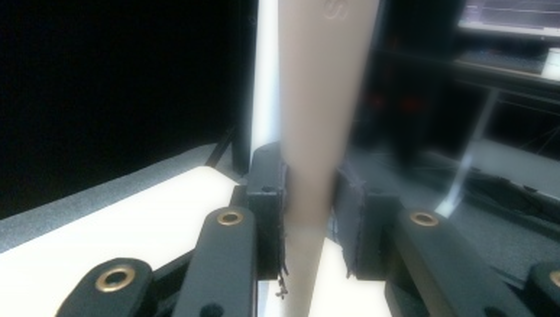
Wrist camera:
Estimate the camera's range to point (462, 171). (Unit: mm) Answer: 1474 mm
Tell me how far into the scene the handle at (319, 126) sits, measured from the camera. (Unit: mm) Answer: 81 mm
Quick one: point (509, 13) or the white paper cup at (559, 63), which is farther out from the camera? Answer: point (509, 13)
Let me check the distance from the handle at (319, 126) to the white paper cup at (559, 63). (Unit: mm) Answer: 1129 mm
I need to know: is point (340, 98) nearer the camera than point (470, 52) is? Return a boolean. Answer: true
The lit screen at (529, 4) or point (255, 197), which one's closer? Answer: point (255, 197)
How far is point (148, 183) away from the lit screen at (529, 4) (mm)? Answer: 1722 mm
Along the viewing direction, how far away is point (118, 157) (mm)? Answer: 1453 mm
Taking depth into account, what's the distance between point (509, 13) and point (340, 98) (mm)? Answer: 1448 mm
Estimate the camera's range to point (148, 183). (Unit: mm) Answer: 1545 mm
